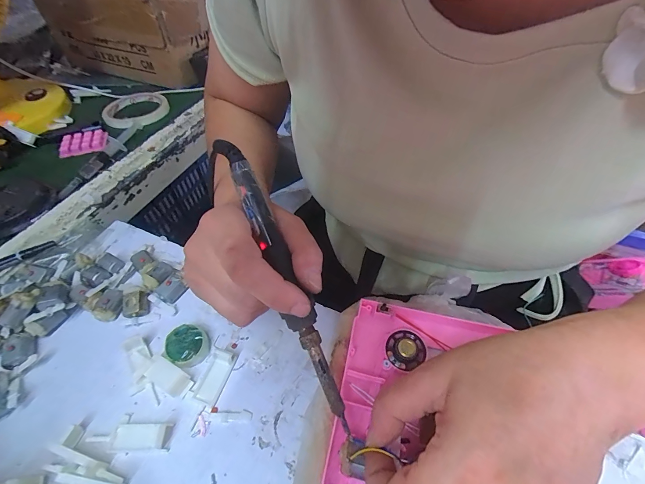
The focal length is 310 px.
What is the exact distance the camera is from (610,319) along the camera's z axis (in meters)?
0.156

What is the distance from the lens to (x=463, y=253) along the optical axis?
9.69 inches

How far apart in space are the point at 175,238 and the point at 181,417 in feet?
2.644

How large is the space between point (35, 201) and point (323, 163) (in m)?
0.342

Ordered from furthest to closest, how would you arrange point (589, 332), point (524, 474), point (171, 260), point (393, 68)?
1. point (171, 260)
2. point (393, 68)
3. point (589, 332)
4. point (524, 474)

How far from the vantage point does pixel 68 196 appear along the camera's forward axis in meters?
0.380

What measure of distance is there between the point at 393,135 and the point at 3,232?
42.5cm

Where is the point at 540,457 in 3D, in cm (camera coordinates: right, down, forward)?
(8.6, 8.5, 12.4)

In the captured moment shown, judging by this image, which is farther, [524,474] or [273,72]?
[273,72]

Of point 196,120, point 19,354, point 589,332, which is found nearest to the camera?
point 589,332

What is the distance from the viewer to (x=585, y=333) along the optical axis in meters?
0.152

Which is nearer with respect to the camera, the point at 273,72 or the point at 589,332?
the point at 589,332

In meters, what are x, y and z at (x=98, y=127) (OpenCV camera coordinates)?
(-0.343, -0.175, 0.479)

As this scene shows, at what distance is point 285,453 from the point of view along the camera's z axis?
225mm

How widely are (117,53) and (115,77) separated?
1.69 inches

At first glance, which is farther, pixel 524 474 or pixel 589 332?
pixel 589 332

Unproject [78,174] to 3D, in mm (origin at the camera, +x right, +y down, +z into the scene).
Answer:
(-316, -88, 406)

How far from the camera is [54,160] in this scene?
0.433 meters

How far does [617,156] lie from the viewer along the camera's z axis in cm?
16.4

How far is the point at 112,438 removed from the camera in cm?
22.6

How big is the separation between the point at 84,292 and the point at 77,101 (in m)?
0.441

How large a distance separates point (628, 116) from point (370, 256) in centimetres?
24.4

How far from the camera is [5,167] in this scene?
42.6 centimetres
